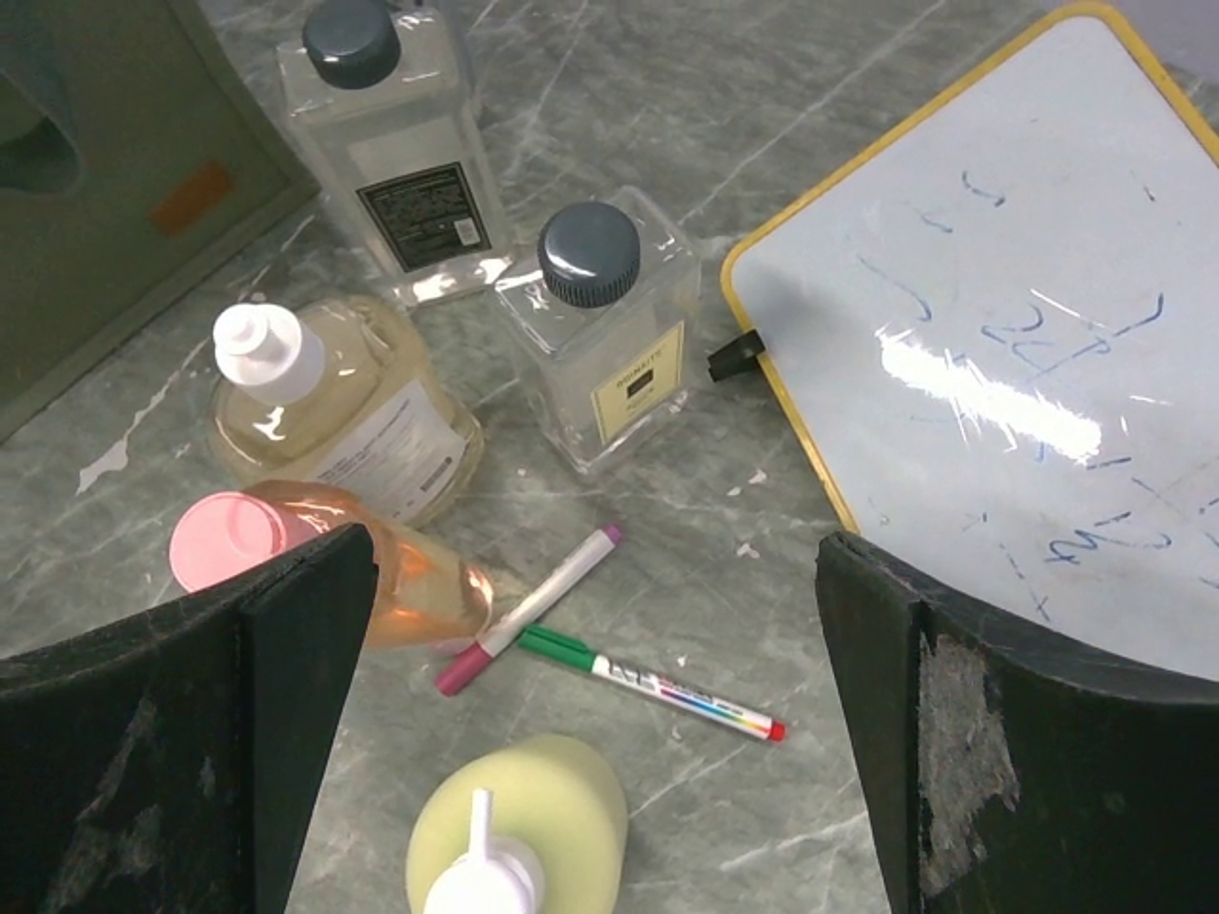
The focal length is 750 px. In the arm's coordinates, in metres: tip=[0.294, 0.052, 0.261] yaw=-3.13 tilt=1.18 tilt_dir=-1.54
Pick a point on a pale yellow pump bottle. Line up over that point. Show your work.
Pale yellow pump bottle: pixel (543, 855)
Where the gripper would land: (639, 626)
Offset right in the image ≈ -0.030 m
Offset up in the image ≈ -0.085 m
Image right, in the arm's axes = (cos(yaw), sin(yaw)) = (cos(-3.13), sin(-3.13)) = (-1.000, -0.012)
Image up, in the arm's axes = (-sin(yaw), cos(yaw)) = (0.012, -1.000)
Move = offset right × image right + offset up × image up = -0.030 × (-1.000, -0.012) + (-0.085) × (0.012, -1.000) = (0.029, 0.085) m
New position = tip + move = (0.294, 0.052) + (0.029, 0.085) = (0.323, 0.137) m
Length of the move = √(0.029² + 0.085²) = 0.090 m
Already lined up (within 0.02 m)? 0.090 ≥ 0.02, so no
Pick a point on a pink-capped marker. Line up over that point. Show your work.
Pink-capped marker: pixel (488, 646)
Where the gripper would land: (639, 626)
Offset right in the image ≈ -0.077 m
Offset up in the image ≈ -0.011 m
Image right, in the arm's axes = (cos(yaw), sin(yaw)) = (cos(-3.13), sin(-3.13)) = (-1.000, -0.012)
Image up, in the arm's axes = (-sin(yaw), cos(yaw)) = (0.012, -1.000)
Move = offset right × image right + offset up × image up = -0.077 × (-1.000, -0.012) + (-0.011) × (0.012, -1.000) = (0.077, 0.012) m
New position = tip + move = (0.294, 0.052) + (0.077, 0.012) = (0.371, 0.064) m
Length of the move = √(0.077² + 0.012²) = 0.078 m
Already lined up (within 0.02 m)? 0.078 ≥ 0.02, so no
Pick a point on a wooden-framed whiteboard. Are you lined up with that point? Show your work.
Wooden-framed whiteboard: pixel (983, 309)
Where the gripper would land: (639, 626)
Offset right in the image ≈ 0.162 m
Offset up in the image ≈ 0.139 m
Image right, in the arm's axes = (cos(yaw), sin(yaw)) = (cos(-3.13), sin(-3.13)) = (-1.000, -0.012)
Image up, in the arm's axes = (-sin(yaw), cos(yaw)) = (0.012, -1.000)
Move = offset right × image right + offset up × image up = 0.162 × (-1.000, -0.012) + 0.139 × (0.012, -1.000) = (-0.160, -0.141) m
New position = tip + move = (0.294, 0.052) + (-0.160, -0.141) = (0.134, -0.089) m
Length of the move = √((-0.160)² + (-0.141)²) = 0.213 m
Lined up (within 0.02 m)? 0.213 ≥ 0.02, so no
